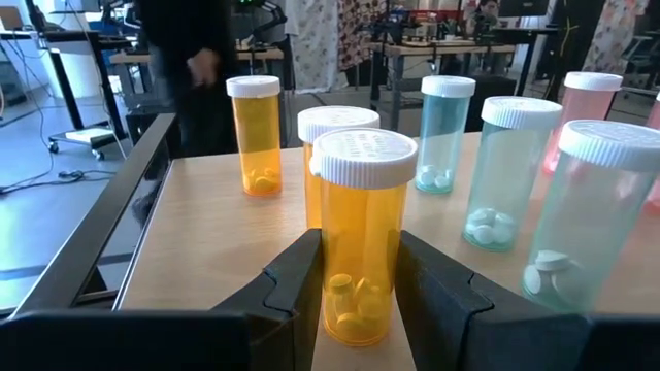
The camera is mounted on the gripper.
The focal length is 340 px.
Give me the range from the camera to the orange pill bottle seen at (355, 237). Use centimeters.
8.8 cm

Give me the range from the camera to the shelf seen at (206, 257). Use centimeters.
14.0 cm

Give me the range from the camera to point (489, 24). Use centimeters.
316.8 cm

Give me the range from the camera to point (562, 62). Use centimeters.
345.3 cm

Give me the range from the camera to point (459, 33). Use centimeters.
321.8 cm

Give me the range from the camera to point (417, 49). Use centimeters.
286.3 cm

